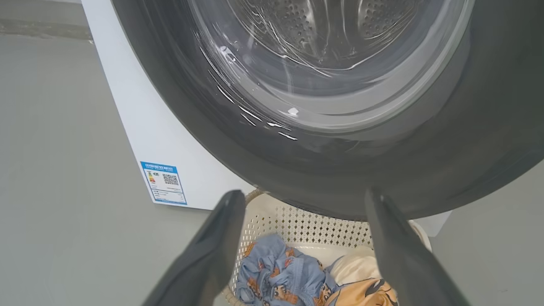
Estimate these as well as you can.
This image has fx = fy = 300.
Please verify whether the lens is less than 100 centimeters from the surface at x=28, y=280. Yes.
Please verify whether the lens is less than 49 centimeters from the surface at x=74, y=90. No.
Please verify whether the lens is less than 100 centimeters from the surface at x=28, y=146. Yes.
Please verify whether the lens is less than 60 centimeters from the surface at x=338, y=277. Yes.
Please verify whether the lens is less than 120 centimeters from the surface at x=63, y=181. Yes.
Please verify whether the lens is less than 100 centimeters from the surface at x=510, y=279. Yes.
